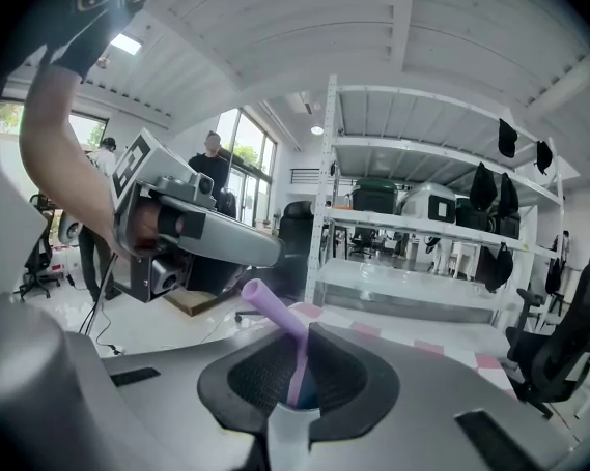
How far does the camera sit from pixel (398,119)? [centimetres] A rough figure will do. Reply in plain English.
Measured from the camera, pixel (398,119) is 90 centimetres away.
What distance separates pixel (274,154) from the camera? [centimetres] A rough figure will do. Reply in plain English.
Relative to the camera, pixel (274,154) sits at a depth of 599 centimetres.
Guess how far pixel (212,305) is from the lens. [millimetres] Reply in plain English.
Looking through the camera, pixel (212,305) is about 1501 millimetres away.
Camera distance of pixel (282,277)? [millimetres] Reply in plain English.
The range from the camera to pixel (282,277) is 1117 millimetres.
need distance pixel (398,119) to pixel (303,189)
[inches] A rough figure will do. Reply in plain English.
A string stretched from pixel (398,119) to pixel (303,189) would measure 231 inches.
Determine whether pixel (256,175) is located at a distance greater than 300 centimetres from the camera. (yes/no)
yes
